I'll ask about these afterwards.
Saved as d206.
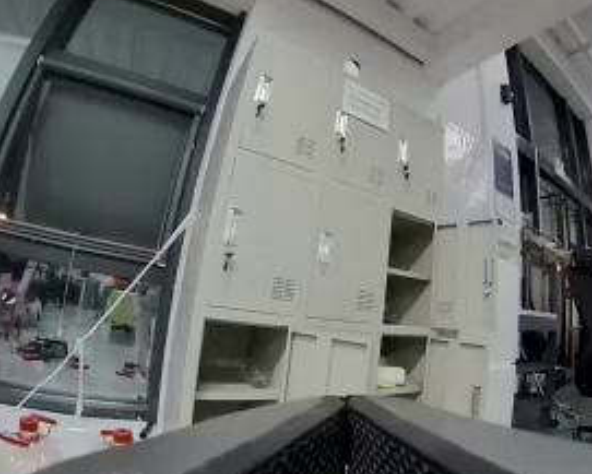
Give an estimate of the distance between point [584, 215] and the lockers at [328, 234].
4.9 m
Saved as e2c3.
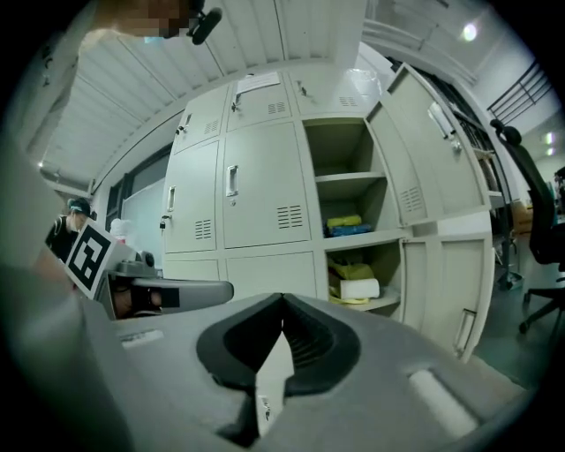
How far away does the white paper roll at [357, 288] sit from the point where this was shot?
0.4 m
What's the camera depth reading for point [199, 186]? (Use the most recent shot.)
0.4 m
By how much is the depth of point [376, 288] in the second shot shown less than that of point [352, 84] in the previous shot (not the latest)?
0.8 m
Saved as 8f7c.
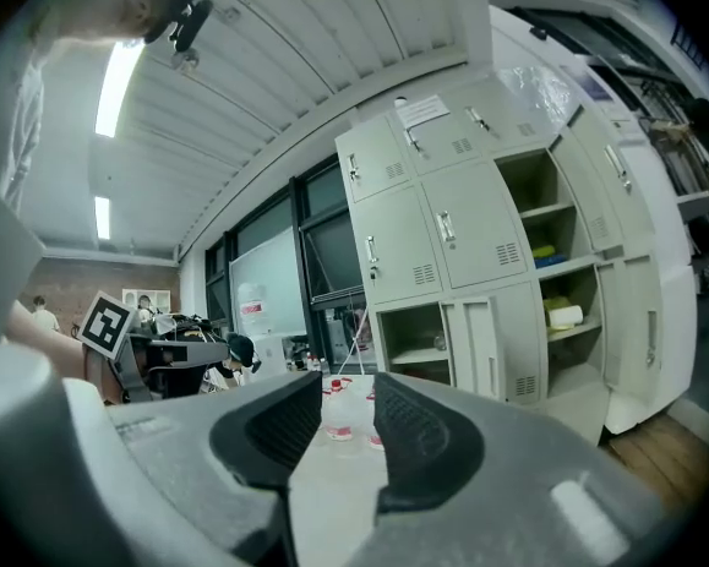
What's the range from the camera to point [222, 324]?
2.8 m
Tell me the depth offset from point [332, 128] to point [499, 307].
-0.9 m
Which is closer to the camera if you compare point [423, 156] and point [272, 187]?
point [423, 156]
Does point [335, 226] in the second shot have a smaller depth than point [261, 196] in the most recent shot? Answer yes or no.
yes
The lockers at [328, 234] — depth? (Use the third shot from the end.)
1.0 m
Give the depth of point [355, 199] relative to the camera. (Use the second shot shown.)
0.7 m
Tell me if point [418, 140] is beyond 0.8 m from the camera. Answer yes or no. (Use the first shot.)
yes
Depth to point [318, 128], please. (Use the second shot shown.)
0.4 m
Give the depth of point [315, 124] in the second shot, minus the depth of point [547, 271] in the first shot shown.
-1.9 m
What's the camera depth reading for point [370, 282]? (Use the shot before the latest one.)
0.4 m
